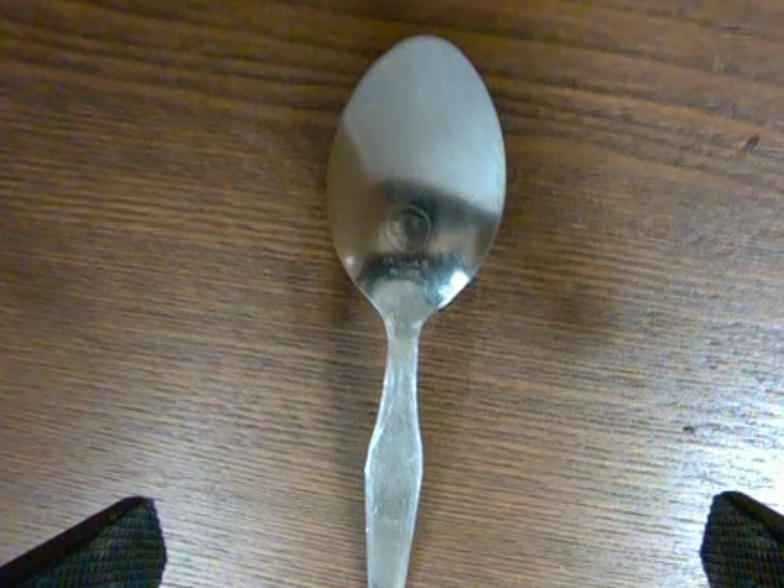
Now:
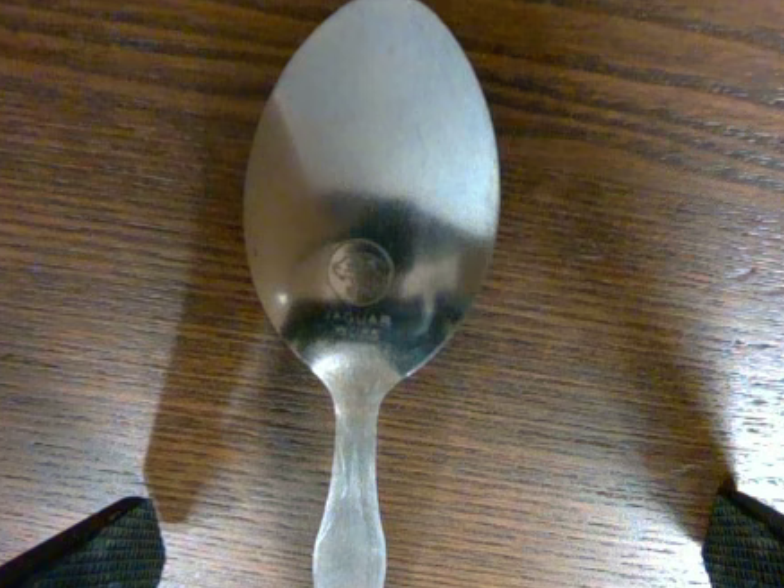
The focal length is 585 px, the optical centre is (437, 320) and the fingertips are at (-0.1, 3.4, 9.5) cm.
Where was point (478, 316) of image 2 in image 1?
[492, 273]
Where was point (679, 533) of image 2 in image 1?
[658, 456]
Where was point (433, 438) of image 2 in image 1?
[458, 374]
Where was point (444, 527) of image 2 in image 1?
[467, 450]
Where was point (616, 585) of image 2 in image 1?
[608, 503]
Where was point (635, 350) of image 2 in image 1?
[615, 299]
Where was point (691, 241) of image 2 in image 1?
[653, 212]
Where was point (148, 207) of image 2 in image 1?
[249, 192]
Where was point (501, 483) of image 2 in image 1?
[513, 412]
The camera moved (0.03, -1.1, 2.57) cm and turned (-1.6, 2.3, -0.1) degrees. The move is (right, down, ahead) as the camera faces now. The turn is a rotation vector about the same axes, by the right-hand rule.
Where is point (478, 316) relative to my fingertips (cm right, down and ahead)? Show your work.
In image 1: (492, 273)
Lens distortion: small
With the camera's turn undone = (492, 273) rotated by (1.6, -2.3, 0.1) degrees = (469, 257)
Disparity in y = 257 − 316 = -59 px
Pixels from centre = 257 − 320 = -63 px
Depth = (focal length × move down − pixels from centre × move ahead) / disparity = (585 × (-1.1) − (-63) × 2.57) / (-59) = (-643.5 − (-161.91)) / (-59) = -481.59 / (-59) = 8.2 cm
Right of the camera = (x − centre x) × depth / focal length = (478 − 437) × 8.2 / 585 = 0.6 cm
Down from the camera = (y − centre y) × depth / focal length = (316 − 320) × 8.2 / 585 = -0.1 cm
From the fingertips = (right, down, depth) − fingertips = (0.6, -0.1, 8.2) − (-0.1, 3.4, 9.5) = (0.7, -3.5, -1.3) cm
Between the fingers? no
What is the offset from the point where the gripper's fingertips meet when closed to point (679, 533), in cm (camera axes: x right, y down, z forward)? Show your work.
In image 1: (658, 456)
Lens distortion: small
With the camera's turn undone = (658, 456) rotated by (1.6, -2.3, 0.1) degrees = (630, 437)
Disparity in y = 437 − 533 = -96 px
Pixels from centre = 437 − 320 = 117 px
Depth = (focal length × move down − pixels from centre × move ahead) / disparity = (585 × (-1.1) − 117 × 2.57) / (-96) = (-643.5 − 300.69) / (-96) = -944.19 / (-96) = 9.8 cm
Right of the camera = (x − centre x) × depth / focal length = (679 − 437) × 9.8 / 585 = 4.1 cm
Down from the camera = (y − centre y) × depth / focal length = (533 − 320) × 9.8 / 585 = 3.6 cm
From the fingertips = (right, down, depth) − fingertips = (4.1, 3.6, 9.8) − (-0.1, 3.4, 9.5) = (4.2, 0.2, 0.3) cm
Between the fingers? maybe
